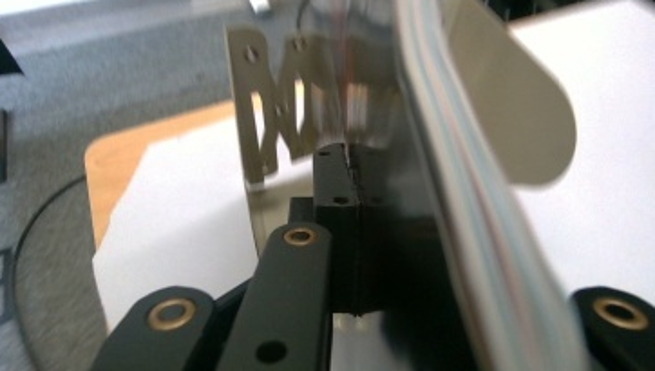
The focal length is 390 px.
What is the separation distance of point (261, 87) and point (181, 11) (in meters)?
1.625

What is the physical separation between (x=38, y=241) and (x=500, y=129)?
1221 mm

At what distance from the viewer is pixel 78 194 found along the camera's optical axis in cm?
114.6

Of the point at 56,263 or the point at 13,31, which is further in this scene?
the point at 13,31

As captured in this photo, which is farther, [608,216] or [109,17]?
[109,17]

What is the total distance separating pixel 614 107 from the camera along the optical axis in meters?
0.448

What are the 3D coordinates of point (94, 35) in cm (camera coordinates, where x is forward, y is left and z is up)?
(154.2, 92.0, 59.4)

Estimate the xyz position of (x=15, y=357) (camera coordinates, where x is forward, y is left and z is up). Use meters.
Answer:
(0.906, 0.721, -0.397)

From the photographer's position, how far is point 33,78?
1.404 meters

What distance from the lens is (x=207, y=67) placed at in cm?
144.9

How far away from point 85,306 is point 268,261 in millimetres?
1114

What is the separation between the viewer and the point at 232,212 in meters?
0.359

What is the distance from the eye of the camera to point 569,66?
487mm

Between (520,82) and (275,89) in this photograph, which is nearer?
(520,82)

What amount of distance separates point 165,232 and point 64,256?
0.904m

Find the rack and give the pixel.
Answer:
(281, 109)

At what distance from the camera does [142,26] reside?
1573 millimetres

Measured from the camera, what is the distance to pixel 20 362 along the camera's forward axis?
0.900 metres

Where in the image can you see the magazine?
[478, 210]
